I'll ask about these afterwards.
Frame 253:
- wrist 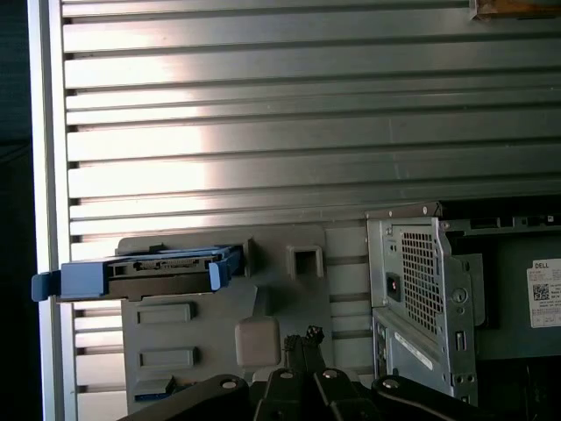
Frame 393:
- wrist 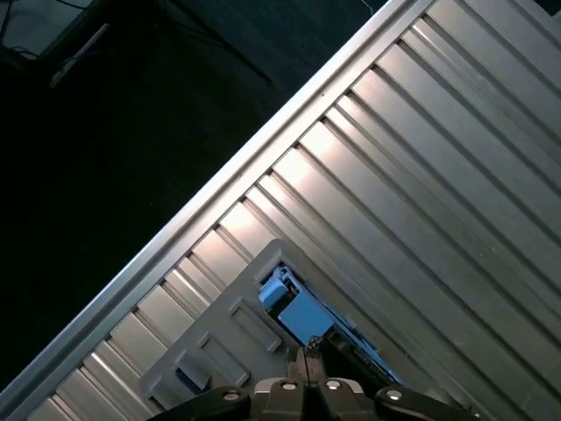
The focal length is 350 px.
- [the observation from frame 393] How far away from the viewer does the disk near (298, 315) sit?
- 19.9 cm.
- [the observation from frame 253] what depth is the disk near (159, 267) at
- 21.8 cm.
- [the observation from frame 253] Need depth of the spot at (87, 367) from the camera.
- 36.3 cm.
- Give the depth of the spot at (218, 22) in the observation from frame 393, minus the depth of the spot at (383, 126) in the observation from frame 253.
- 79.8 cm.
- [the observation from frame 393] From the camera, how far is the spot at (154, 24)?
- 116.9 cm.
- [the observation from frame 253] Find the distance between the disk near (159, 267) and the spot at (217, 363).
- 18.6 cm.
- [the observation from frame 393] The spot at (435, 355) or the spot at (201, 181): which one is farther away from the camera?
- The spot at (201, 181).
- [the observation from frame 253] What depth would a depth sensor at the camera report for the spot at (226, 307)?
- 36.0 cm.
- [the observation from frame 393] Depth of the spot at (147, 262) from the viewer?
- 35.4 cm.
